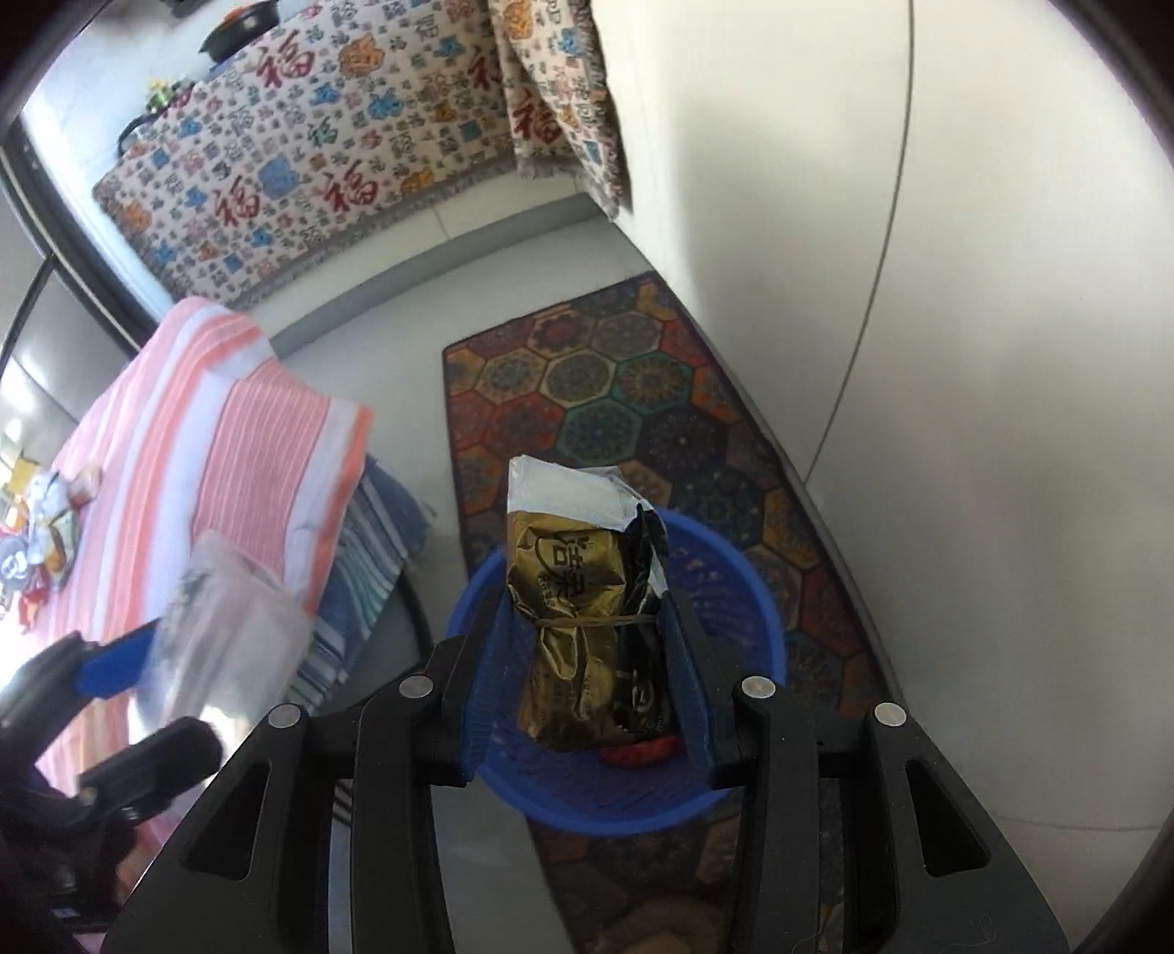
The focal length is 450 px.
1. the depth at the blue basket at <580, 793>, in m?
About 0.305 m.
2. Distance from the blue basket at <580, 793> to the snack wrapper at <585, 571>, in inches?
About 11.7 in.
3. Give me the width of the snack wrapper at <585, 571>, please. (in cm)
About 3.5 cm.
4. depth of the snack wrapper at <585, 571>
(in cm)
About 11.2 cm.
